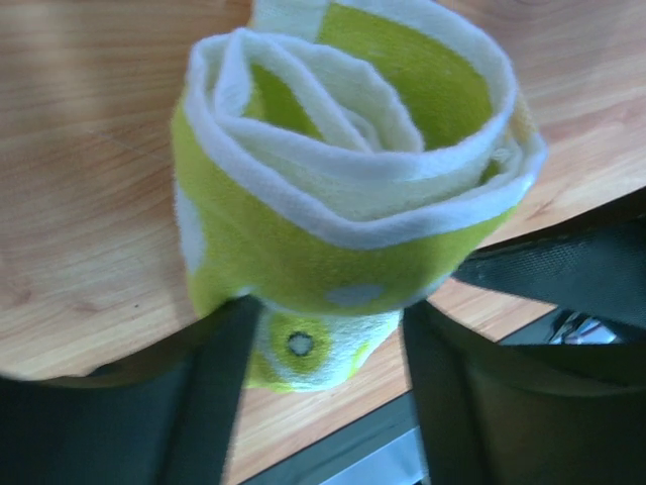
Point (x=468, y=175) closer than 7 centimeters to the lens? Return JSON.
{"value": false}
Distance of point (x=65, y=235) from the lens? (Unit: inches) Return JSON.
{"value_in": 4.5}
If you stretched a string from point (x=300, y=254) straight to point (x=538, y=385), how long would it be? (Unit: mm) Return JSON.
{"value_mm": 53}
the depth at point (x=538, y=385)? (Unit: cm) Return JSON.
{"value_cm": 6.5}
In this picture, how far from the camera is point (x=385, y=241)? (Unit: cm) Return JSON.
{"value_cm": 8.7}
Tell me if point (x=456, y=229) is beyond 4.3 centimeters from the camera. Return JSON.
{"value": true}
